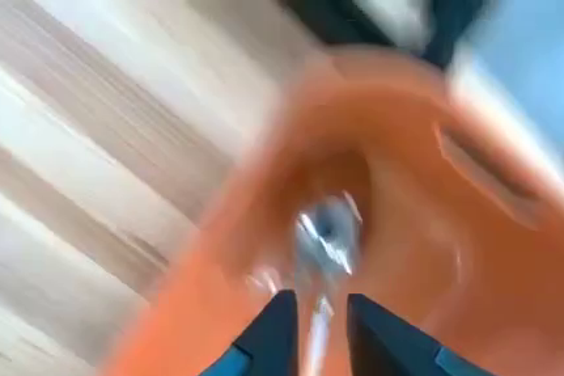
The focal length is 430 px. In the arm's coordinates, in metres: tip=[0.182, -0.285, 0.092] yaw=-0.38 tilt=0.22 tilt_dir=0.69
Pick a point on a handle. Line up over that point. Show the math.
Handle: at (317, 343)
Spot straight below the gripper: (293, 240)
Offset right in the picture ~ 0.013 m
Offset up in the picture ~ -0.054 m
Picture right, in the arm's axes = (cos(yaw), sin(yaw)) = (cos(-0.38), sin(-0.38)) = (0.929, -0.371)
Picture up, in the arm's axes = (-sin(yaw), cos(yaw)) = (0.371, 0.929)
Move = offset right * picture right + offset up * picture up = 0.013 * (0.929, -0.371) + (-0.054) * (0.371, 0.929) = (-0.008, -0.055) m
Target = tip + move = (0.182, -0.285) + (-0.008, -0.055) = (0.174, -0.340) m
Distance to move = sqrt((-0.008)**2 + (-0.055)**2) = 0.056 m
Already lined up (within 0.02 m)? 0.056 >= 0.02, so no
